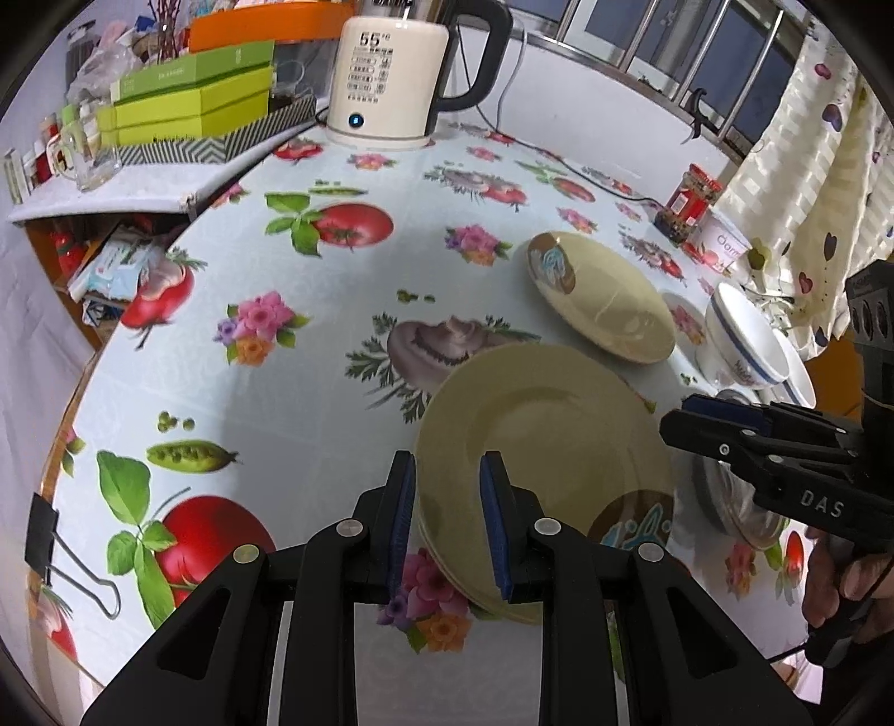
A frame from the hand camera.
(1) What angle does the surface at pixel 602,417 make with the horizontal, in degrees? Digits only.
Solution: 16
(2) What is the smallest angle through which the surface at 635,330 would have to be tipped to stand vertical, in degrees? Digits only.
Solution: 77
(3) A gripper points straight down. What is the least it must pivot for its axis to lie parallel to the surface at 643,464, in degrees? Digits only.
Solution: 63
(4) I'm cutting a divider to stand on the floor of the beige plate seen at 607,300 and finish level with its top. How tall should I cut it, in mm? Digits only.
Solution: 12
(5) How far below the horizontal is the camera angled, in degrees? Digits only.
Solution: 53
